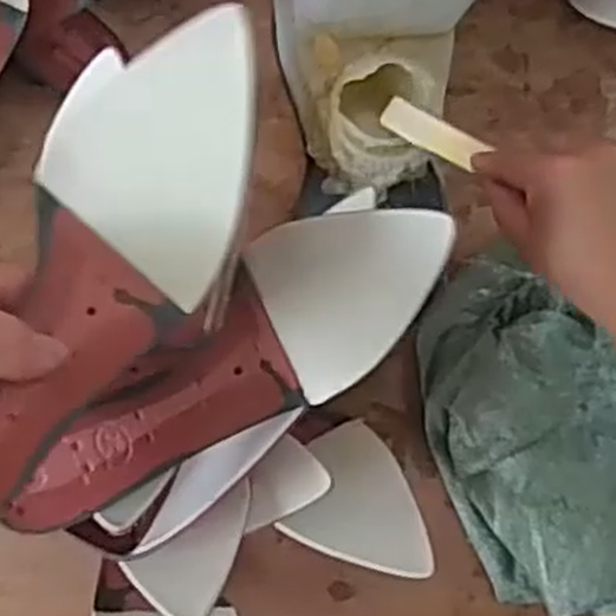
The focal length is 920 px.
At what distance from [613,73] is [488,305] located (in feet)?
0.622

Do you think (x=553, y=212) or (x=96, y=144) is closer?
(x=96, y=144)

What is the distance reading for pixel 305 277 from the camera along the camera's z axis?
43.1 cm

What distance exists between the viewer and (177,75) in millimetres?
340

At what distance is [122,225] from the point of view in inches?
14.31

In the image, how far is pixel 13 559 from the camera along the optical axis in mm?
572

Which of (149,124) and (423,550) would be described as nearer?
(149,124)

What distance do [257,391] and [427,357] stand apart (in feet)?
0.552

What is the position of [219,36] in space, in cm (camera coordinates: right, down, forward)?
(-3.3, -10.2, 33.6)

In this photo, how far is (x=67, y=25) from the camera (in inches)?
21.10

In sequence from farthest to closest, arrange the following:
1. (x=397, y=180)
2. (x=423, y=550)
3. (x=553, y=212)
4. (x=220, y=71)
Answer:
(x=397, y=180) → (x=423, y=550) → (x=553, y=212) → (x=220, y=71)

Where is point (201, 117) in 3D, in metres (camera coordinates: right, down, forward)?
(-0.041, -0.073, 0.347)

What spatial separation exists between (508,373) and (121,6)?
32.8 centimetres

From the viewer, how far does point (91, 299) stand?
372mm

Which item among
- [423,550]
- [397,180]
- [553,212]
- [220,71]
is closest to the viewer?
[220,71]

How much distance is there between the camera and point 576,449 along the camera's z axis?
1.829 ft

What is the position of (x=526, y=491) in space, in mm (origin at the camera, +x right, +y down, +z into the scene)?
(126, 105, 547)

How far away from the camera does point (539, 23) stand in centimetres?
61.6

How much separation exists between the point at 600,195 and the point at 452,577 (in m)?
0.289

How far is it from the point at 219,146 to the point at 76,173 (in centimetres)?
5.9

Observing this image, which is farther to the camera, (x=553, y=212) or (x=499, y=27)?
(x=499, y=27)

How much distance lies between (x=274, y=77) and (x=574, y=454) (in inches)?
11.67

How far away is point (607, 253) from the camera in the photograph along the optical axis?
1.353 feet
